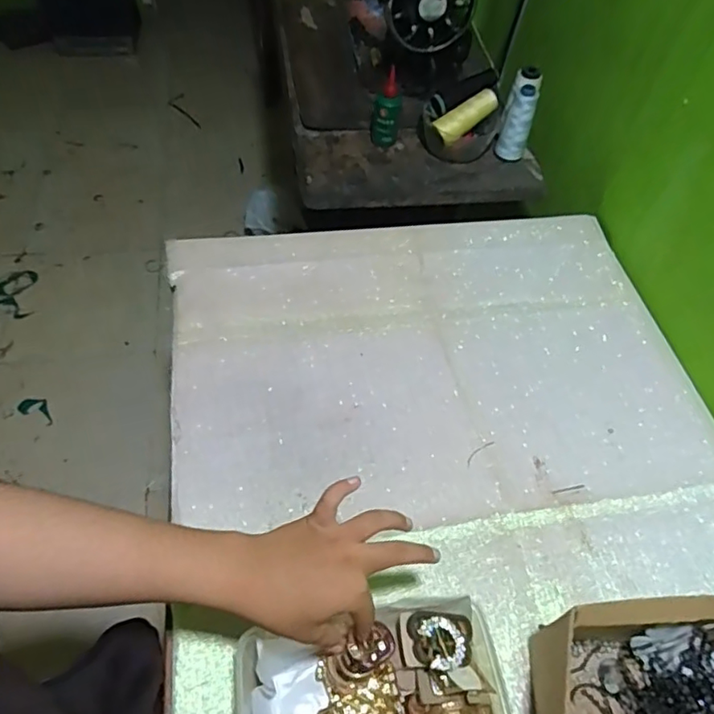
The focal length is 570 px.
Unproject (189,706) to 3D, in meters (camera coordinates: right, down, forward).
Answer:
(-0.135, 0.281, 0.459)

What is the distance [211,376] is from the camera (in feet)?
2.104

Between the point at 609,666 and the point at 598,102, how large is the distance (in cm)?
72.2

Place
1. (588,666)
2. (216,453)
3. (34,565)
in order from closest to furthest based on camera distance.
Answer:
1. (34,565)
2. (588,666)
3. (216,453)

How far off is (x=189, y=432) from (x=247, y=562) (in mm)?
250

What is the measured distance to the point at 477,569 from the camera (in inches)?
21.03

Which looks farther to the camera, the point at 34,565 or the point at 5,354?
the point at 5,354

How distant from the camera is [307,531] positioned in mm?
409

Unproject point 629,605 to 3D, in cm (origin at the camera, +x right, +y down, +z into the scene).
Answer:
(20.1, 18.4, 42.1)

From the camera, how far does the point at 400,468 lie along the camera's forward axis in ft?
1.938

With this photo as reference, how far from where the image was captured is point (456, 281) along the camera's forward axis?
0.746m

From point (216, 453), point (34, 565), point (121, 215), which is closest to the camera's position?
point (34, 565)

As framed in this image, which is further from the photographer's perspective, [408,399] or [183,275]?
[183,275]

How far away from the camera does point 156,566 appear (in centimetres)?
35.5

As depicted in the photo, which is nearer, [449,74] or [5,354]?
[449,74]

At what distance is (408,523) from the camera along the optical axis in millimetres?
445

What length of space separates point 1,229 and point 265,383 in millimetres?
1552

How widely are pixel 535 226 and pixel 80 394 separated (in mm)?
1184

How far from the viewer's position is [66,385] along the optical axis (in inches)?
57.19

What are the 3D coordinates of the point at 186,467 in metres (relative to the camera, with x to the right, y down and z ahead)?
(-0.171, 0.111, 0.571)

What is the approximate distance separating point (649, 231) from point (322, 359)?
17.18 inches

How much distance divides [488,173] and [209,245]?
1.495 feet

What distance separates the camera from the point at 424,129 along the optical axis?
34.44 inches
